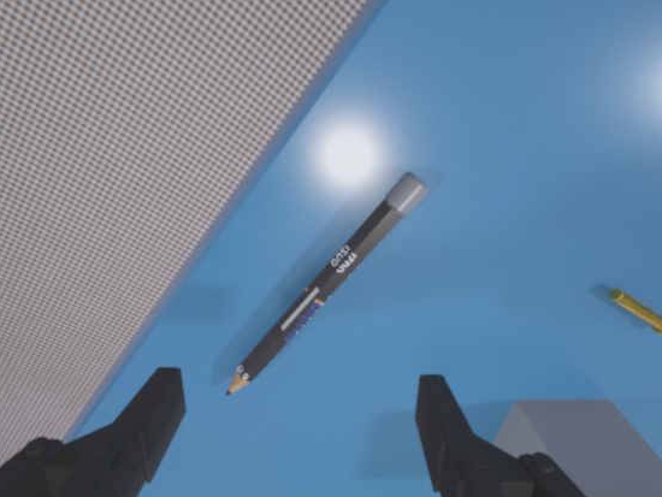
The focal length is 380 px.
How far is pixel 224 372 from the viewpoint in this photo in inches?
7.31

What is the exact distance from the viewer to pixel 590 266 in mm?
176

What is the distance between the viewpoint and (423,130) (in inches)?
5.37

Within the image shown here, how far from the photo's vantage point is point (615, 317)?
0.194m

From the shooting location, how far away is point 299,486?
242 millimetres

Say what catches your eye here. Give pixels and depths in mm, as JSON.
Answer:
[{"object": "cube", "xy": [604, 468], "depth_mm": 189}, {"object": "bolt", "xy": [656, 321], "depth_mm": 187}, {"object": "pencil", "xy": [332, 276], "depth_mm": 151}]

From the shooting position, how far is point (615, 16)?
0.124 meters

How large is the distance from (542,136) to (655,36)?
0.044 meters

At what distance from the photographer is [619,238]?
169 millimetres

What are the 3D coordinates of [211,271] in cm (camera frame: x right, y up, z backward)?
(-4.9, -0.9, -15.6)

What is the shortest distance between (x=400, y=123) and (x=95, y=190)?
111.3 cm

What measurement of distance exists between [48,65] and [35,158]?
0.781 ft

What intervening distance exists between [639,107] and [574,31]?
0.041 metres

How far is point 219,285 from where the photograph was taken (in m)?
0.160

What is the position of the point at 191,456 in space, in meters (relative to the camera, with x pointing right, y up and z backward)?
(-0.078, -0.117, -0.216)
